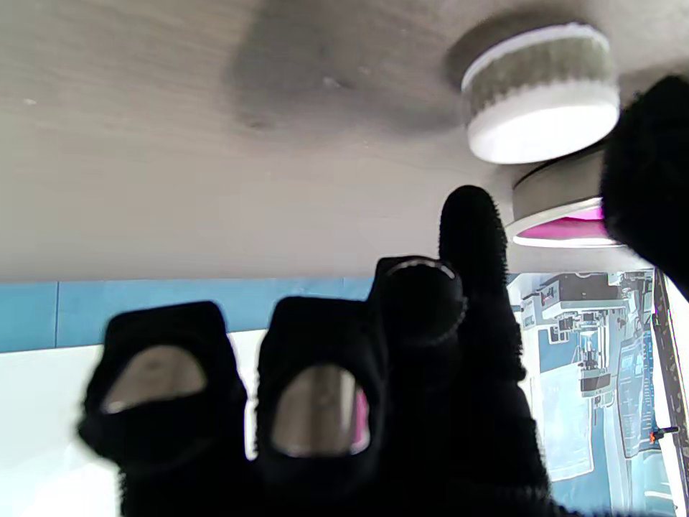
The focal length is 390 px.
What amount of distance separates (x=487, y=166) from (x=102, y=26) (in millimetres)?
121

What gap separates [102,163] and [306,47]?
81 millimetres

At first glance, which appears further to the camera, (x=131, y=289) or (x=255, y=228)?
(x=131, y=289)

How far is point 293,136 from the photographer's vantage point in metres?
0.11

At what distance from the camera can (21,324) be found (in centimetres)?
40.8

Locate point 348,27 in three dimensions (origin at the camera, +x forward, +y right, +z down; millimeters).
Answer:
(69, 1, -41)

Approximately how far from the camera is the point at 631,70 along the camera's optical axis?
8.5 centimetres

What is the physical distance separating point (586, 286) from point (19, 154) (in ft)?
3.42

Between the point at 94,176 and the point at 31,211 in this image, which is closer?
the point at 94,176

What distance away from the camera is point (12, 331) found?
1.330 feet

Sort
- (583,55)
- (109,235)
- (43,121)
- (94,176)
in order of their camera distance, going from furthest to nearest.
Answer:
(109,235)
(94,176)
(43,121)
(583,55)

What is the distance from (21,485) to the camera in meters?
0.40

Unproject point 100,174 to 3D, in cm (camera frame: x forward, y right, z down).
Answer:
(13.0, -7.8, -2.7)

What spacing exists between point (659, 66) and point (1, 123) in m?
0.15

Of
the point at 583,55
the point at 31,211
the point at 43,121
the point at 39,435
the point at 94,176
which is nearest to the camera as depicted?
the point at 583,55

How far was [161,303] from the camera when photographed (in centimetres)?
46.7

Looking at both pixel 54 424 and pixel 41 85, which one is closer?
pixel 41 85

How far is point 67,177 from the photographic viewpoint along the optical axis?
13.1cm

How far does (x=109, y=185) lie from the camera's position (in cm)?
14.1

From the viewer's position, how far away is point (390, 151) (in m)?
0.12

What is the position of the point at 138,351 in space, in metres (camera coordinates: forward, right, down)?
(0.063, -0.032, 0.015)

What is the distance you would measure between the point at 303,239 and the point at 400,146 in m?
0.14

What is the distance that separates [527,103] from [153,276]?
40.4 cm
